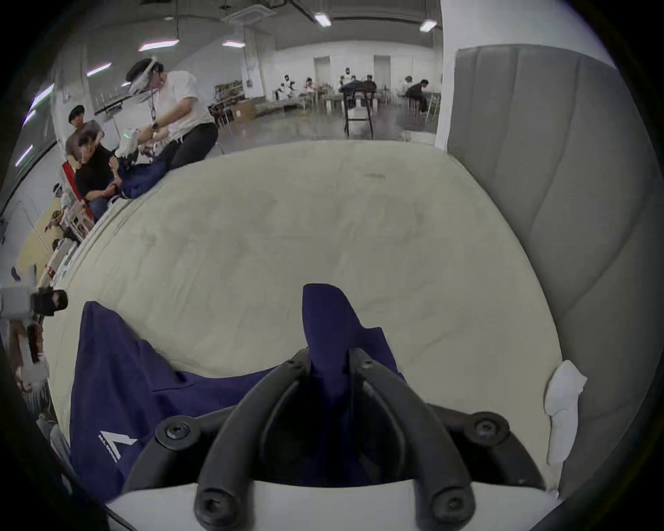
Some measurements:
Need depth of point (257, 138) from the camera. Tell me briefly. Point (257, 138) lies at roughly 286.5 centimeters from the camera.
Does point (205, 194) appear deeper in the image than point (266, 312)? yes
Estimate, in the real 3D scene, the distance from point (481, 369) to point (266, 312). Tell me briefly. In the real scene, point (481, 369) and point (266, 312) are separated by 24.1 centimeters, point to point.
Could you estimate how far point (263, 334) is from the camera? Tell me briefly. In camera coordinates, point (263, 334) has a depth of 19.1 centimeters.
